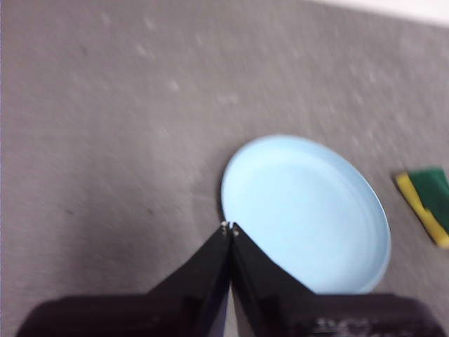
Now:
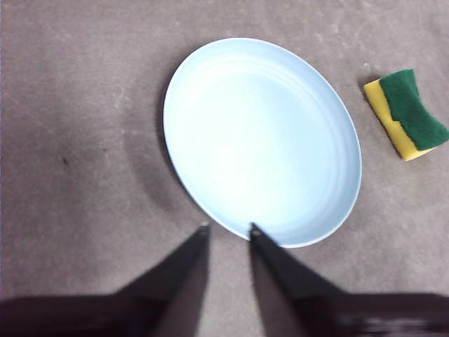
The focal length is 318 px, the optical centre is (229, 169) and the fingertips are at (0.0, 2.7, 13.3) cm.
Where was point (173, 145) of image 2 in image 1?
[227, 209]
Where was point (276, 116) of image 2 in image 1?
[314, 197]
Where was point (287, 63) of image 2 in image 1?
[325, 157]
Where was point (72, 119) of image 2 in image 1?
[159, 183]
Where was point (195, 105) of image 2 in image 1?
[246, 182]
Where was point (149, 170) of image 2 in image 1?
[207, 226]
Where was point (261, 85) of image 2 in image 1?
[302, 172]
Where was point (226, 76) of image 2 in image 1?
[272, 163]
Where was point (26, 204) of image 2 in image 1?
[119, 238]
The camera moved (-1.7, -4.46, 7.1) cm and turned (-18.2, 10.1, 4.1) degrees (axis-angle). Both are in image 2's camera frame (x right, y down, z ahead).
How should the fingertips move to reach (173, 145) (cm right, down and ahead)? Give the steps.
In image 1: (227, 209)
Lens distortion: small
Corrected for the turn = (227, 209) rotated by (18.2, -10.1, -4.1) degrees = (169, 109)
Disparity in y = 109 − 145 = -36 px
Pixels from centre = 109 − 169 = -60 px
Depth = (focal length × move down − pixels from centre × move ahead) ÷ disparity = (318 × (-4.46) − (-60) × 7.1) ÷ (-36) = (-1418.28 − (-426)) ÷ (-36) = -992.28 ÷ (-36) = 27.6 cm
Right of the camera = (x − centre x) × depth ÷ focal length = (173 − 229) × 27.6 ÷ 318 = -4.9 cm
Down from the camera = (y − centre y) × depth ÷ focal length = (145 − 169) × 27.6 ÷ 318 = -2.1 cm
Offset = (right, down, depth) − fingertips = (-4.9, -2.1, 27.6) − (0.0, 2.7, 13.3) = (-4.9, -4.8, 14.3) cm
Between the fingers? no
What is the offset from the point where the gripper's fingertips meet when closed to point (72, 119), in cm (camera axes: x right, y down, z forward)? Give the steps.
In image 1: (159, 183)
Lens distortion: small
Corrected for the turn = (159, 183) rotated by (18.2, -10.1, -4.1) degrees = (90, 85)
Disparity in y = 85 − 119 = -34 px
Pixels from centre = 85 − 169 = -84 px
Depth = (focal length × move down − pixels from centre × move ahead) ÷ disparity = (318 × (-4.46) − (-84) × 7.1) ÷ (-34) = (-1418.28 − (-596.4)) ÷ (-34) = -821.88 ÷ (-34) = 24.2 cm
Right of the camera = (x − centre x) × depth ÷ focal length = (72 − 229) × 24.2 ÷ 318 = -11.9 cm
Down from the camera = (y − centre y) × depth ÷ focal length = (119 − 169) × 24.2 ÷ 318 = -3.8 cm
Offset = (right, down, depth) − fingertips = (-11.9, -3.8, 24.2) − (0.0, 2.7, 13.3) = (-11.9, -6.5, 10.9) cm
Between the fingers? no
